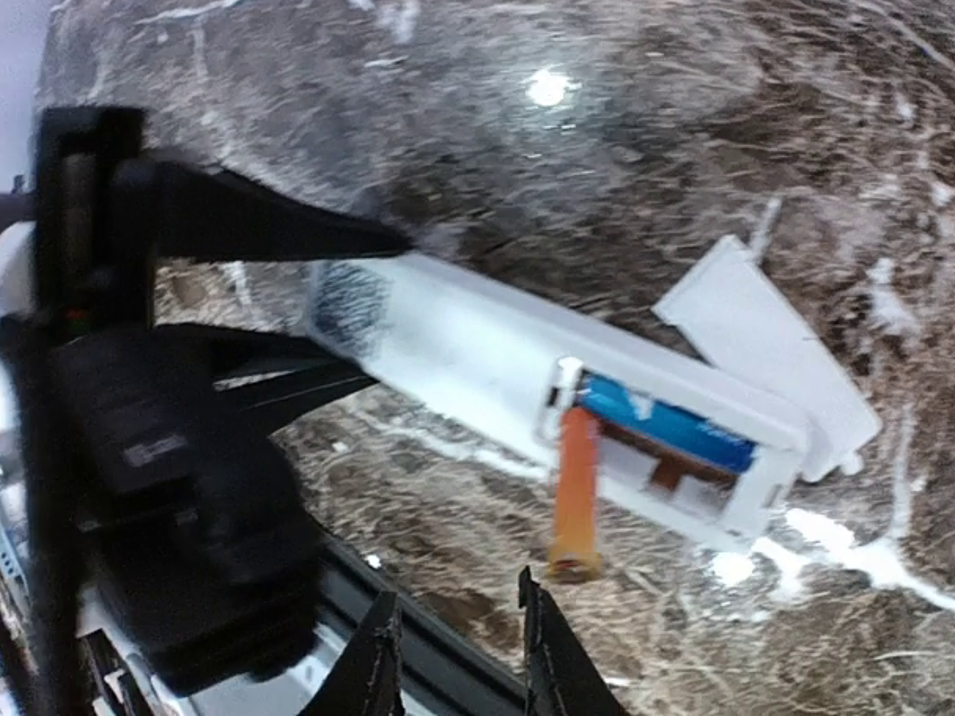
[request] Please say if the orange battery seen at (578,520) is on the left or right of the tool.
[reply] right
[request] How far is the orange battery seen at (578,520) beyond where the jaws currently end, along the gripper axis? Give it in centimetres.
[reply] 1.4
